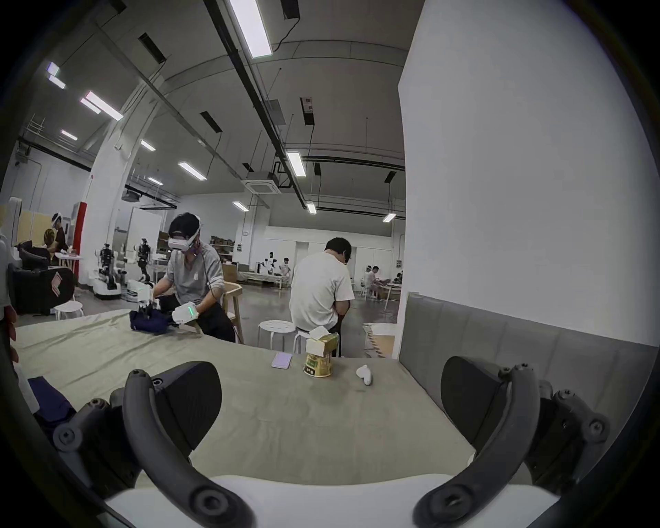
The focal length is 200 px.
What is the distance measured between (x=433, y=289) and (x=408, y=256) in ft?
1.492

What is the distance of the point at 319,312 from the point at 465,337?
37.47 inches

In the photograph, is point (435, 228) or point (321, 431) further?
point (435, 228)

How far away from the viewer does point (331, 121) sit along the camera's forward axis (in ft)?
15.874

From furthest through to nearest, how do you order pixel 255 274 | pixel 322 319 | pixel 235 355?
pixel 255 274
pixel 322 319
pixel 235 355

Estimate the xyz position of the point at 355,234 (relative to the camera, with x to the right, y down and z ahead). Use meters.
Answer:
(1.173, -1.387, 8.948)

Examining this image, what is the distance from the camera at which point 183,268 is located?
1120 mm

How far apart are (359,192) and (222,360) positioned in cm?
962.5

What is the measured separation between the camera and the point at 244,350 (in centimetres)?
88.6

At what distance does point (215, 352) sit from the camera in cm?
78.4

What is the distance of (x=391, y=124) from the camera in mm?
4592

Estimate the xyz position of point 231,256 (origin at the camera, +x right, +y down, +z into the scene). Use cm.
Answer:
(-472.4, -39.5, 860.1)

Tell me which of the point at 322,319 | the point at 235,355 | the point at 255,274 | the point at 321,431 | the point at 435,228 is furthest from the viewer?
the point at 255,274

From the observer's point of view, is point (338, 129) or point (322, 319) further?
point (338, 129)

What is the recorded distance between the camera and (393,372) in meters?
0.811

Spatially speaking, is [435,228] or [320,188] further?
[320,188]

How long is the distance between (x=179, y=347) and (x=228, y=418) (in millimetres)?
553

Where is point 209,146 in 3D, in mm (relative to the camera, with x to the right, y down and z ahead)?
(-3668, -3581, 4494)

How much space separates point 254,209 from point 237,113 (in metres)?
4.878

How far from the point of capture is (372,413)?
1.666 feet

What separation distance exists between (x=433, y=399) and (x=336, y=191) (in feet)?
31.877

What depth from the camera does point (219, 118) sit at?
14.420ft

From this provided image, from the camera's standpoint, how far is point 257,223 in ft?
28.742
